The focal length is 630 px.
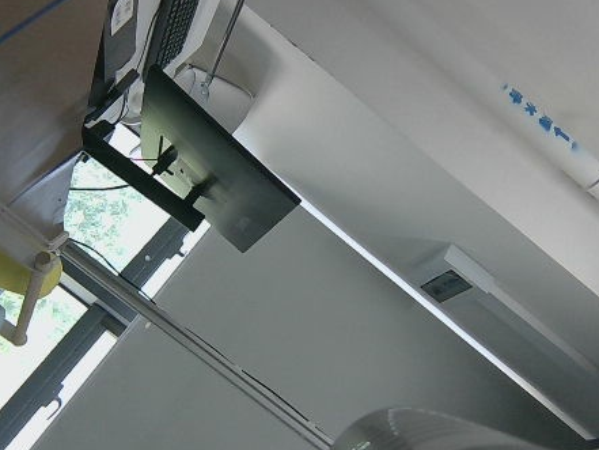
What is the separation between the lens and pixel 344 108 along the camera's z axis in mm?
2426

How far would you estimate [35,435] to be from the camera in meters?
2.432

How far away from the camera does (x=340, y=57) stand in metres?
2.390

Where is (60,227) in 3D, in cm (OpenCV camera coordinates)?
(-49.6, 0.6, 129.9)

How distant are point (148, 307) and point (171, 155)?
35.7cm

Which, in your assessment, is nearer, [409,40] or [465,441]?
[465,441]

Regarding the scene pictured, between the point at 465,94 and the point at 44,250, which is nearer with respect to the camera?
the point at 44,250

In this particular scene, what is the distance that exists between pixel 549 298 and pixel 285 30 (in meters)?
1.496

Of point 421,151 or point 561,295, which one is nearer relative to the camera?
point 421,151

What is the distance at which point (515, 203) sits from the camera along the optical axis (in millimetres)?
2445

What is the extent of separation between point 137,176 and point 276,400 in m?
0.569

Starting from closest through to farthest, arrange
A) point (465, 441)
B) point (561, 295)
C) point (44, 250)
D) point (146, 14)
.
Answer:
point (465, 441) < point (44, 250) < point (146, 14) < point (561, 295)

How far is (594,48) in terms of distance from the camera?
2.527m

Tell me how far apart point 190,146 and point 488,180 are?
1.625 metres

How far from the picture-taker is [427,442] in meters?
0.201

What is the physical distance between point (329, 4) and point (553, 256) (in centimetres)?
128.7

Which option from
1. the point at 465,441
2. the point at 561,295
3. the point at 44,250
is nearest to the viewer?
the point at 465,441

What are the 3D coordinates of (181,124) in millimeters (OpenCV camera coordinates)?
(-197, -167, 1051)

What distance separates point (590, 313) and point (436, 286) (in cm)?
61.2

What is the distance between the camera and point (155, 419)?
2434 millimetres

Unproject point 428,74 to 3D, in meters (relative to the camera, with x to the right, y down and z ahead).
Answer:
(0.506, -0.592, 2.509)

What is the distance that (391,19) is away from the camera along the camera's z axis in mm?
2472

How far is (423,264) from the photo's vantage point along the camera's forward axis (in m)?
2.808
